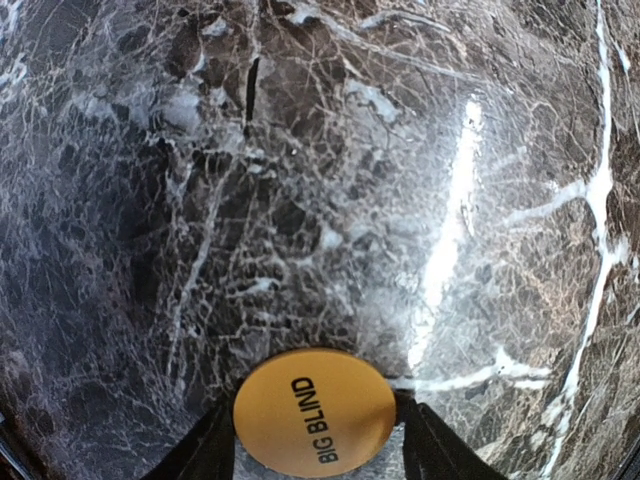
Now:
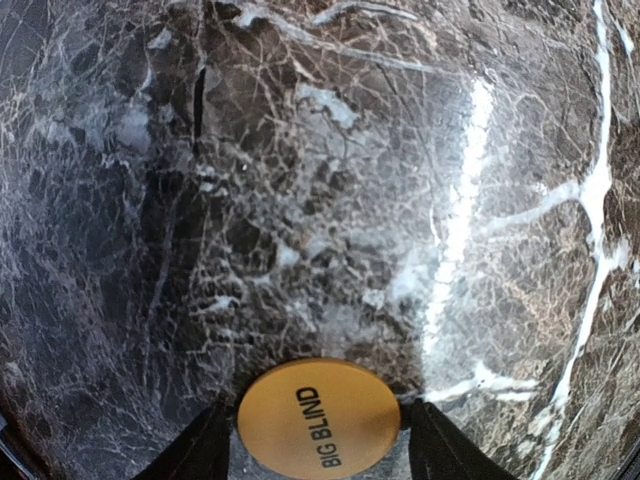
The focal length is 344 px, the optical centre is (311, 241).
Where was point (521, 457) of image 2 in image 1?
[534, 449]
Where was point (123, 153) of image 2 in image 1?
[169, 132]
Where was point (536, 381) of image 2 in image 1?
[549, 369]
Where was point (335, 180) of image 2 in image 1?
[378, 168]
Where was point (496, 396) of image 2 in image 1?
[514, 383]
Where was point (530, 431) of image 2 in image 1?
[543, 421]
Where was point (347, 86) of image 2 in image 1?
[390, 85]
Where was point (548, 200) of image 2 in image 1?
[559, 197]
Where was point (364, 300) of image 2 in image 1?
[400, 284]
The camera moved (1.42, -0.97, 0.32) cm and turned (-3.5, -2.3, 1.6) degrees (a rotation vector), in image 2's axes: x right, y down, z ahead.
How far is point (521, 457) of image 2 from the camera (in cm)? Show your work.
In image 1: (534, 449)
Lens distortion: too large to triangulate
Estimated depth ~ 10.0 cm
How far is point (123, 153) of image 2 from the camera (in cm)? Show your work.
In image 1: (169, 132)
Lens distortion: too large to triangulate
Estimated depth ~ 7.8 cm
